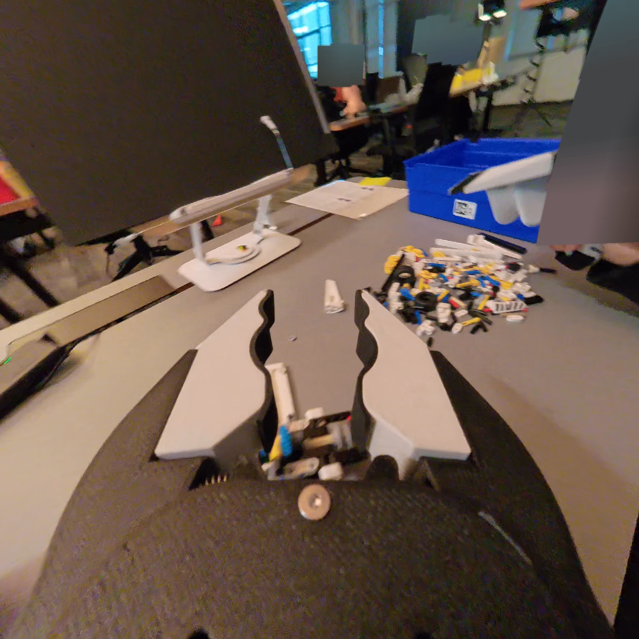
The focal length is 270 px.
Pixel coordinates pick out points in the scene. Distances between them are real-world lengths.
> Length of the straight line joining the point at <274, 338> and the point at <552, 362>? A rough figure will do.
Estimated: 0.31 metres.
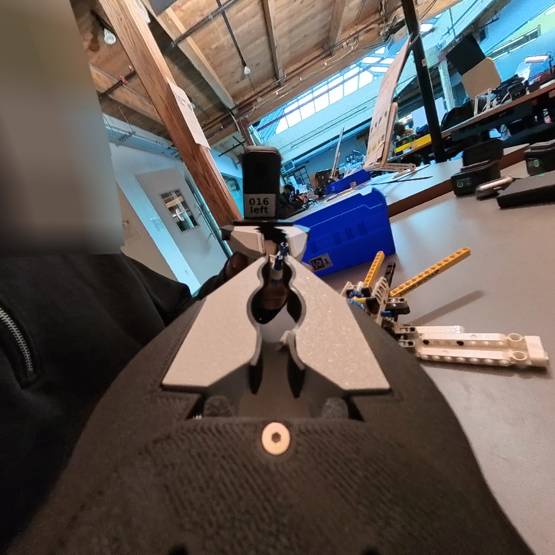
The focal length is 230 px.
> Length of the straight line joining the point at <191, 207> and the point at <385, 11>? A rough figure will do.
Estimated: 5.43 metres.
